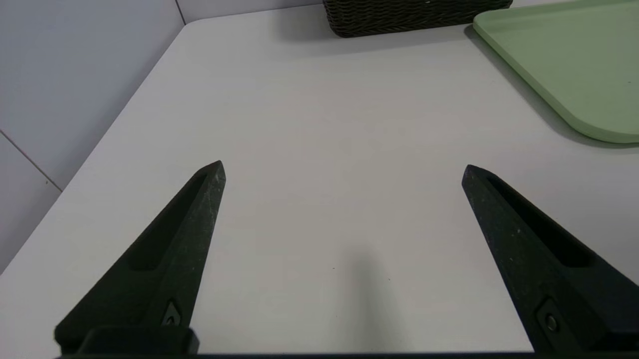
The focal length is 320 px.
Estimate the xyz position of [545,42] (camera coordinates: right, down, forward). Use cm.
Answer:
(25.9, -16.0, 36.4)

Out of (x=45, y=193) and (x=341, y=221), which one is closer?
(x=341, y=221)

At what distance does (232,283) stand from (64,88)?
0.266 meters

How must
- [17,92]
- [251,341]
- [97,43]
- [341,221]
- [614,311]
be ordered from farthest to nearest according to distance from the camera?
[97,43]
[17,92]
[341,221]
[251,341]
[614,311]

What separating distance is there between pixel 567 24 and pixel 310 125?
0.351 metres

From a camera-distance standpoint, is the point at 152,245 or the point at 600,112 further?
the point at 600,112

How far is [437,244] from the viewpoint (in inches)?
7.86

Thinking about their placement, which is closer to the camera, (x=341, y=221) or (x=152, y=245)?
(x=152, y=245)

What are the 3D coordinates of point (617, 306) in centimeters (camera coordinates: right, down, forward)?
(6.1, 2.6, 6.5)

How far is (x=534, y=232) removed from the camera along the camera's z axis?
0.090 metres

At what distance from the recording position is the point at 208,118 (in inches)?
13.14

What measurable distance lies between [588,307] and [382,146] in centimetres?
21.3

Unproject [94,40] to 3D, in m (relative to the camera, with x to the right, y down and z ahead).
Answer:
(-0.245, -0.155, 0.347)

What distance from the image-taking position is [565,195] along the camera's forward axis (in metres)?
0.214

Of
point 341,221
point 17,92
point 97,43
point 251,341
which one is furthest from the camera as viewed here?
point 97,43

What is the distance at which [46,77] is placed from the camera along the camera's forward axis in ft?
0.937

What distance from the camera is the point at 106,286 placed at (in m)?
0.069

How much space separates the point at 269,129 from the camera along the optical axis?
30.7 centimetres

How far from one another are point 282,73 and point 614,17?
41.0cm

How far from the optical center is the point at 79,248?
9.03 inches

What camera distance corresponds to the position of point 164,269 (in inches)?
2.91

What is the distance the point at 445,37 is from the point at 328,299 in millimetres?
372

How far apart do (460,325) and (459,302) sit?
0.042 feet
